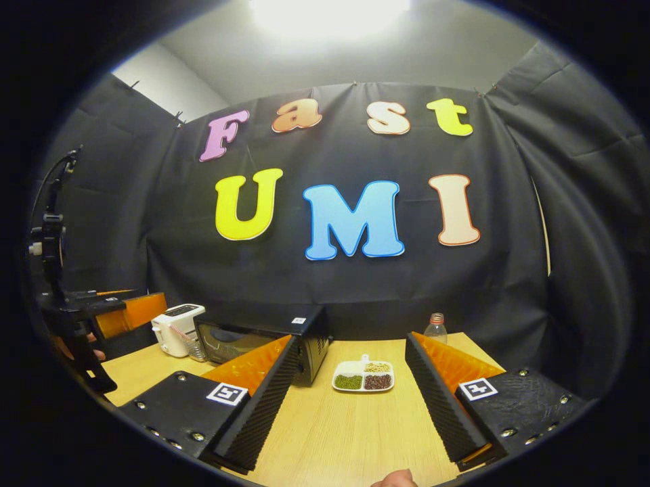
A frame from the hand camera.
Query: Tell me if the surface at (340, 135) is nearer to the camera than 39 centimeters. (Y/N)
Result: N
Query: Depth of the surface at (232, 308) from the viewer?
Result: 59.5 centimeters
Query: Depth reading at the surface at (294, 120)?
Result: 81.6 centimeters
Query: Based on this photo, what's the distance between the surface at (294, 120) and the surface at (521, 186)?
Result: 99.7 centimeters
Query: Could you estimate how far the surface at (521, 186) is from the camera?
Result: 55.2 centimeters
Query: Depth estimate for the surface at (415, 306), please.
Result: 64.5 centimeters
Query: What's the z-distance of the surface at (483, 162) from the camera?
Result: 61.7 centimeters
Query: I want to know how far the surface at (313, 213) is from the camera.
Result: 73.6 centimeters
